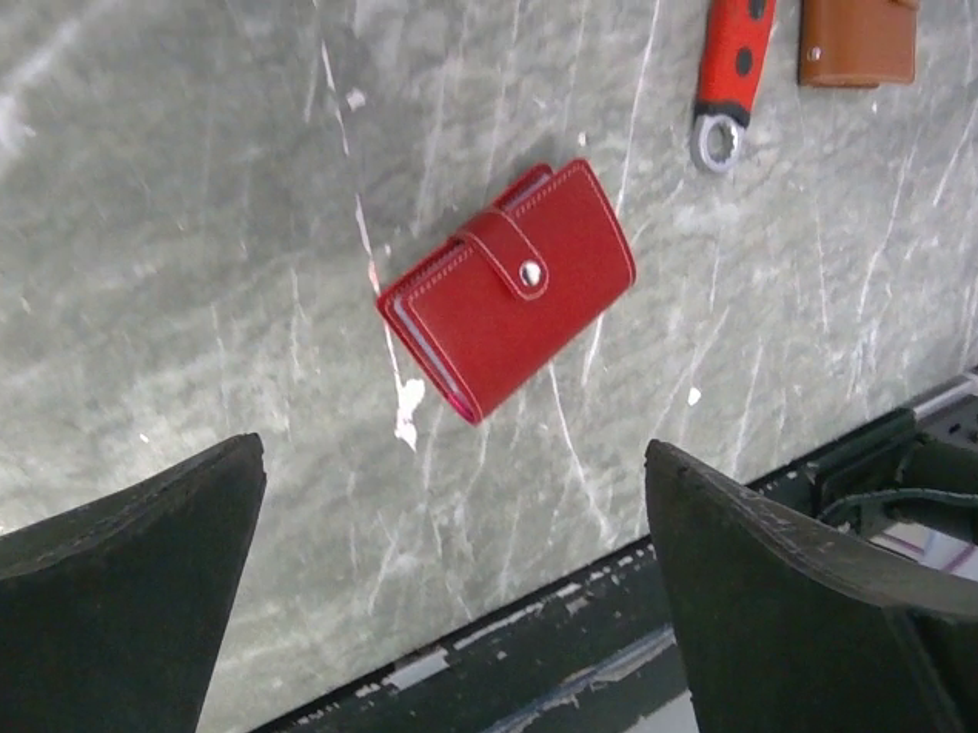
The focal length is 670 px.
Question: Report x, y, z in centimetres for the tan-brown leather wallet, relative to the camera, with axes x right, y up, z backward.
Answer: [20.8, 18.7, -36.0]

